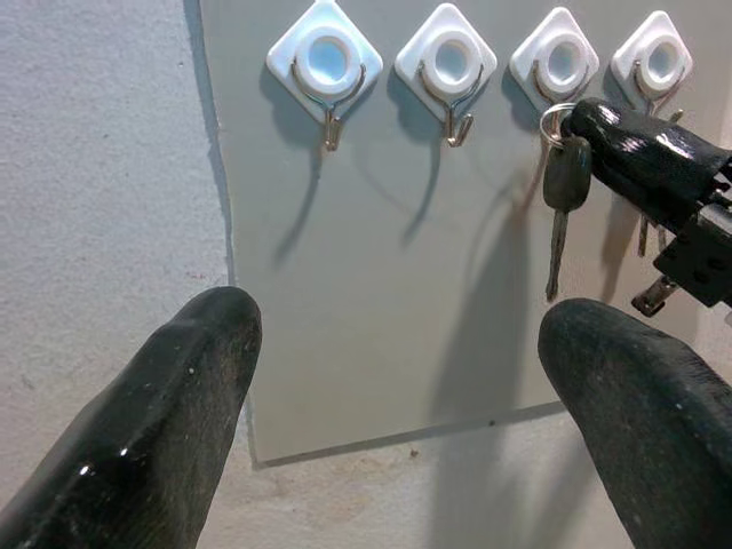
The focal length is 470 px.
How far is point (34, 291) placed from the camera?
8.12 inches

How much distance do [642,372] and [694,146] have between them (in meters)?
0.163

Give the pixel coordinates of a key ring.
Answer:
[555,120]

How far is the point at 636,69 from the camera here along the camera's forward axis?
24.8 centimetres

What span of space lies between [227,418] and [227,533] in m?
0.217

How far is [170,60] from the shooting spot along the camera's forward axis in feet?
0.656

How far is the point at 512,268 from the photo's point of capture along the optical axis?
26.1 centimetres

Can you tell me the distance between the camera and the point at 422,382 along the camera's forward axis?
26.5cm

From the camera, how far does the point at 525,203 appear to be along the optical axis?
0.254 meters

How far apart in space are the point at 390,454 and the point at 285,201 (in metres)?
0.157

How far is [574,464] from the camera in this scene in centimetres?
31.3

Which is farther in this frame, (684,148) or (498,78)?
(498,78)

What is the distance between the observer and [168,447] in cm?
6.1

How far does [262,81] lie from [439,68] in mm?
83

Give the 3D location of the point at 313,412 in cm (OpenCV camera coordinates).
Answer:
(-3.1, 7.6, 25.2)

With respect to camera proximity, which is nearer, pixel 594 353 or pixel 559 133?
pixel 594 353

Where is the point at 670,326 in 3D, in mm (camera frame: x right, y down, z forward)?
(192, 36, 300)
